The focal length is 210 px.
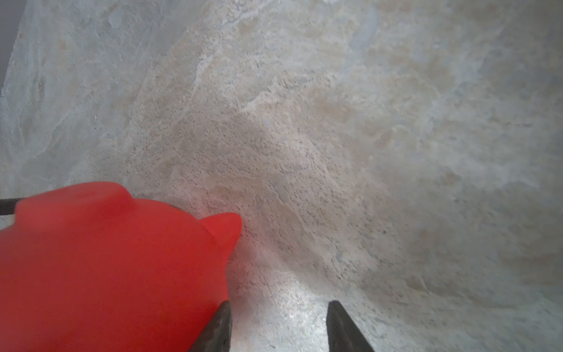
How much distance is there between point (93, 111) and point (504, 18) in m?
0.29

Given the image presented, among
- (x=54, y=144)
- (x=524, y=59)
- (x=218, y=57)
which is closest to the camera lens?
(x=524, y=59)

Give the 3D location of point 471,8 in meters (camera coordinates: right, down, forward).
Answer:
(0.088, -0.072, 0.104)

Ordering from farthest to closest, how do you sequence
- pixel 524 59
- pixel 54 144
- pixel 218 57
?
pixel 54 144 → pixel 218 57 → pixel 524 59

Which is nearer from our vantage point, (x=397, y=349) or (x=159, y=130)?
(x=397, y=349)

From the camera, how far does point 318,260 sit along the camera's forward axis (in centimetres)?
12.2

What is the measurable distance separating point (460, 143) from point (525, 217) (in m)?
0.04

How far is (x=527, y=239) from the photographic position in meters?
0.09

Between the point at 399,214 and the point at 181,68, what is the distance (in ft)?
0.57

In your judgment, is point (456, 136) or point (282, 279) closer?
point (456, 136)

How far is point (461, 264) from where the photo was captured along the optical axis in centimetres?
9.9

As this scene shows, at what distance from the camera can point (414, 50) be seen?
0.365ft

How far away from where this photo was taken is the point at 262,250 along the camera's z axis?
135mm

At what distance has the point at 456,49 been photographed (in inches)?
4.15

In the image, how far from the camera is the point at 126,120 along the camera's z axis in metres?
0.18

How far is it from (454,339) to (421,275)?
3.0 cm

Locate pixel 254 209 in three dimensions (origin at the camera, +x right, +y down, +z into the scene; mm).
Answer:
(-18, 21, 138)

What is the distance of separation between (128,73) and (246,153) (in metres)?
0.13

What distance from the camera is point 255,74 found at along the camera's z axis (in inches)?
5.57

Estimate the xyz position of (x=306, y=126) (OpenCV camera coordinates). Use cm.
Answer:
(1.5, -2.7, 12.8)

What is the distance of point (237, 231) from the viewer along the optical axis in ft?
0.44

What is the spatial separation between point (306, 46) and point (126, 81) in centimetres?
15.6

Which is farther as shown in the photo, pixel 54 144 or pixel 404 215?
pixel 54 144
